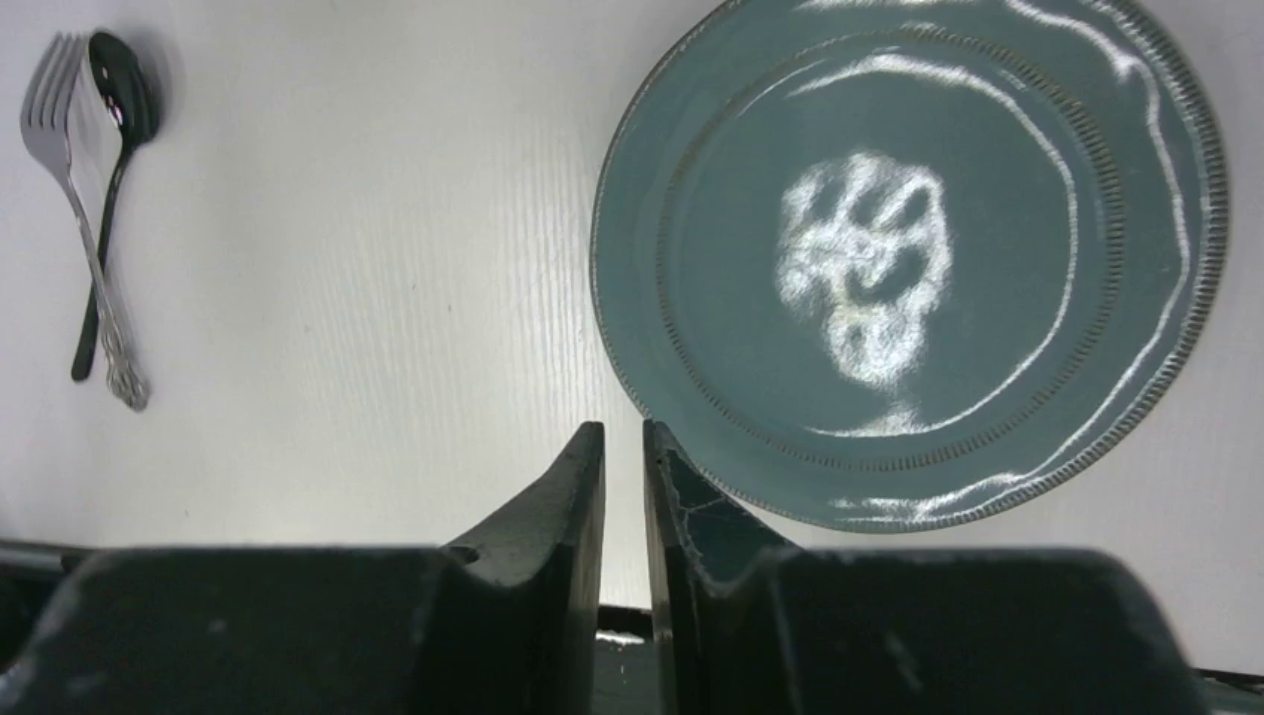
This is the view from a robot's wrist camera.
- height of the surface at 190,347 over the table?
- 0.0 cm.
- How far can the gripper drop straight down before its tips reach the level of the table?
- 14.2 cm.
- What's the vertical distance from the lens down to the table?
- 27.6 cm.
